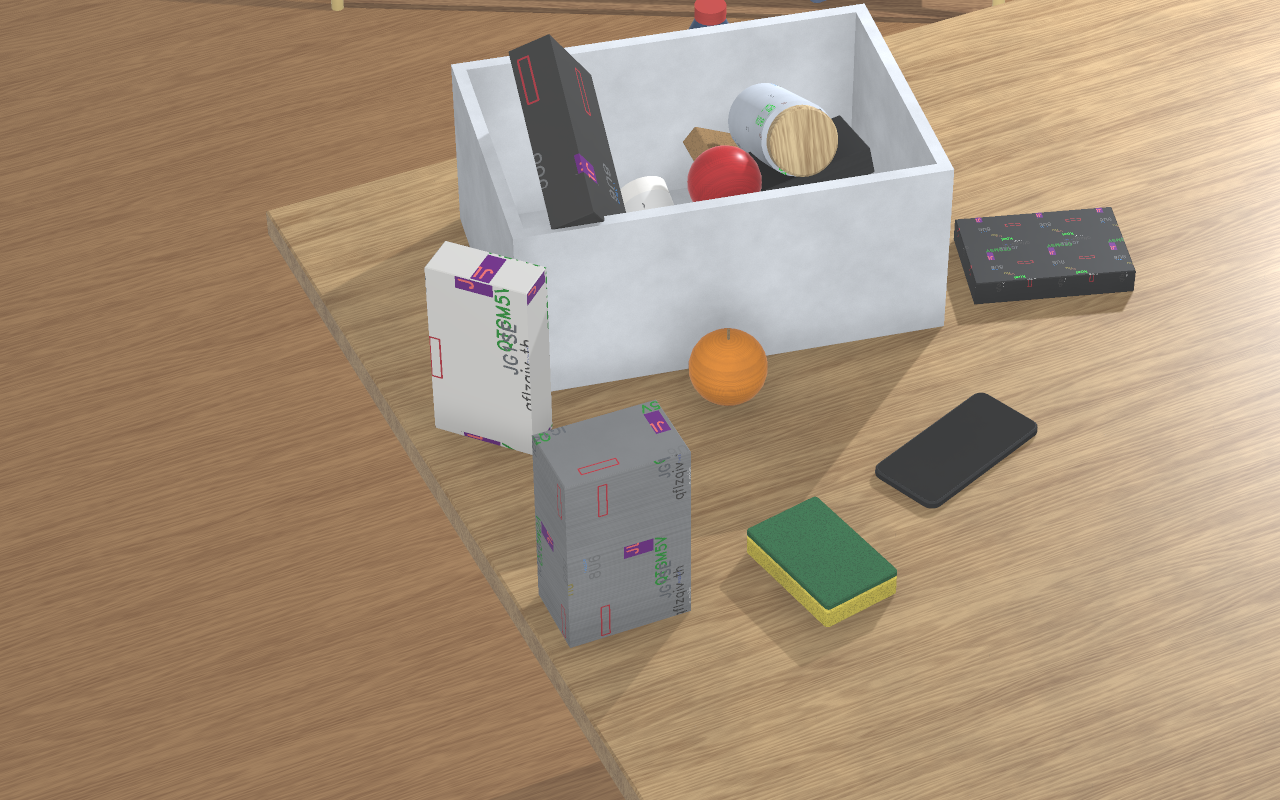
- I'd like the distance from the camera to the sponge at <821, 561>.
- about 2.54 meters
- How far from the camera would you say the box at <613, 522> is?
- about 2.44 meters
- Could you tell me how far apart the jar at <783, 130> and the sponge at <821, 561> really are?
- about 0.39 meters
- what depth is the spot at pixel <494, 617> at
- about 3.42 meters
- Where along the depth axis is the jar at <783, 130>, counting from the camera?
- about 2.70 meters
